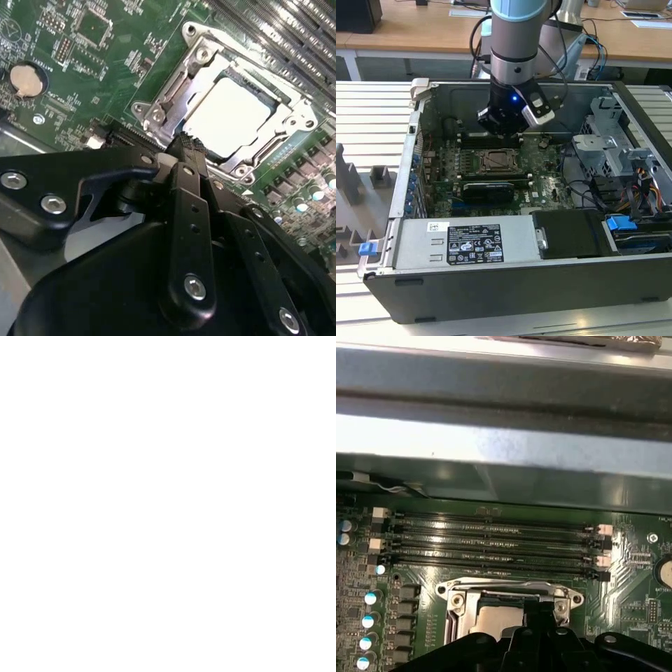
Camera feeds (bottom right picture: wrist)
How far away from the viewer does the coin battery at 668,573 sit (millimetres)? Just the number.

184

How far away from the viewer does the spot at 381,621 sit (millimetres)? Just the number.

192

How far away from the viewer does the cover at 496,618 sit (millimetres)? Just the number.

183

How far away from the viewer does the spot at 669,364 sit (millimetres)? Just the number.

230

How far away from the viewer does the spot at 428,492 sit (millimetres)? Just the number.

192

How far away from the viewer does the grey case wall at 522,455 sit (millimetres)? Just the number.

49

